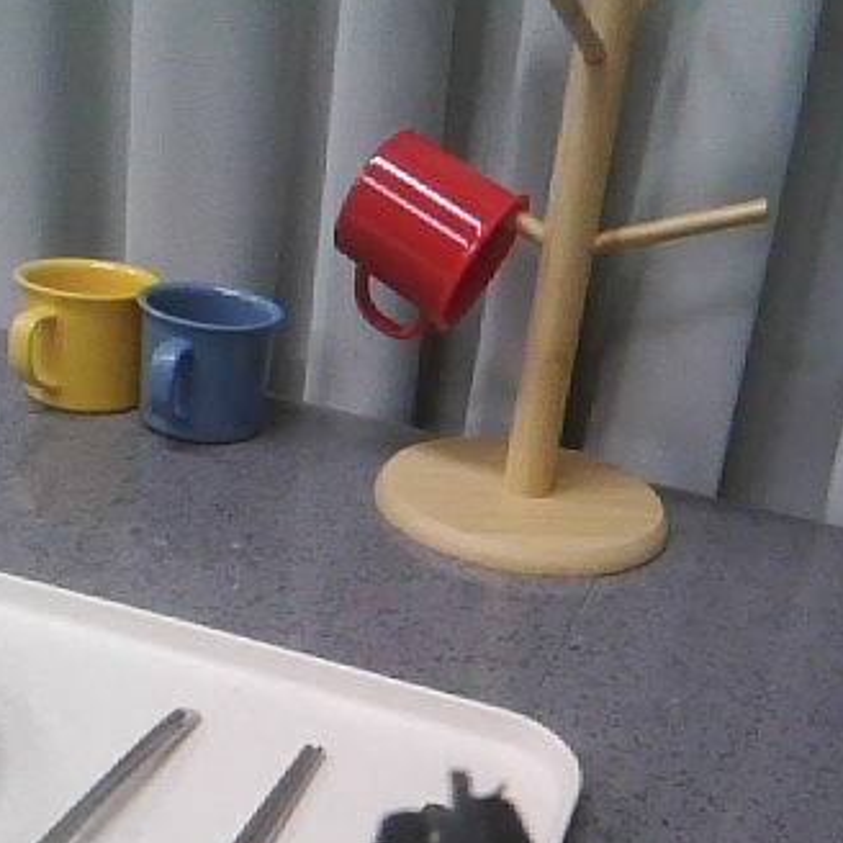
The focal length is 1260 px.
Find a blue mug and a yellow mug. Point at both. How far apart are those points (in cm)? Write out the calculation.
Blue mug: pixel (209, 335), depth ≈ 63.6 cm
Yellow mug: pixel (75, 330), depth ≈ 66.5 cm
Gap across the image ≈ 7.5 cm
Depth gap = 66.5 - 63.6 = 2.9 cm
Distance = √(gap across the image² + depth gap²) = √(7.5² + 2.9²) = 8.0 cm
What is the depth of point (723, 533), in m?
0.64
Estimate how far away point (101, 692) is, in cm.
43.5
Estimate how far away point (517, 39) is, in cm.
64.4
